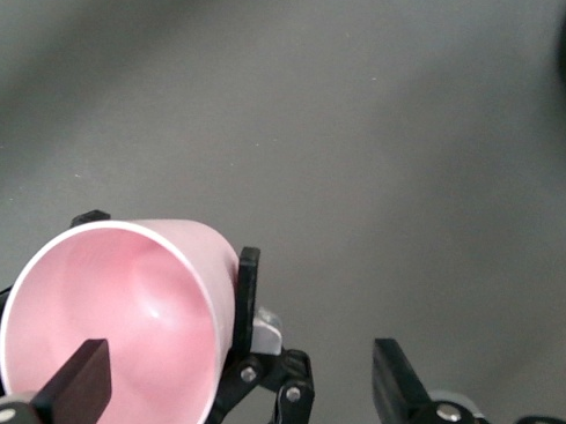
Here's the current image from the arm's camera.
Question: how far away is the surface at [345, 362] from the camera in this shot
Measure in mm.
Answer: 656 mm

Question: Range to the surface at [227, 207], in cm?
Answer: 59.3 cm

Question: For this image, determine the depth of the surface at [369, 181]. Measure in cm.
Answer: 58.2 cm

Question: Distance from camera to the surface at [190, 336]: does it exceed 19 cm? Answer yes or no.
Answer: yes

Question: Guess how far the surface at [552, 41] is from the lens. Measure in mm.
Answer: 533 mm

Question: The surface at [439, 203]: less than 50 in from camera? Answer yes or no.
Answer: yes

